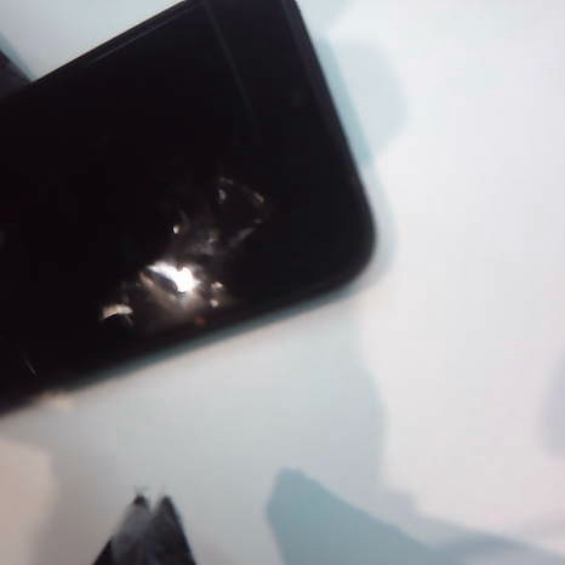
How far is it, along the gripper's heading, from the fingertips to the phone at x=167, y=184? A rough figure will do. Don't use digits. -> seven centimetres
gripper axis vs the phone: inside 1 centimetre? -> nope
